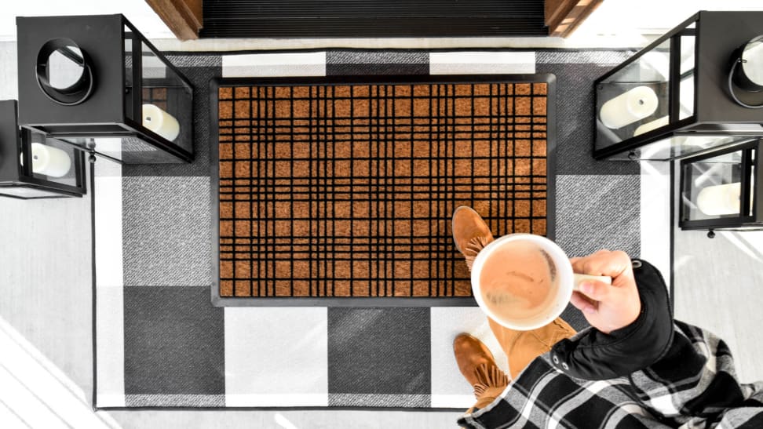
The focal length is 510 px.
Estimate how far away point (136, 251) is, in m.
1.381
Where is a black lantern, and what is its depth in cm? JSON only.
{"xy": [103, 89], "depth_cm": 98.0}
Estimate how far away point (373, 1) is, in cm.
133.6
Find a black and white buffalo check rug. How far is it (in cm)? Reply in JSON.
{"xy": [325, 339], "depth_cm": 137.6}
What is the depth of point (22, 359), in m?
1.387
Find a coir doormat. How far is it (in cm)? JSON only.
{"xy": [370, 182], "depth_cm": 135.4}
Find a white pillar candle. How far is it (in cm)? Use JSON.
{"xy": [629, 107], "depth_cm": 116.7}
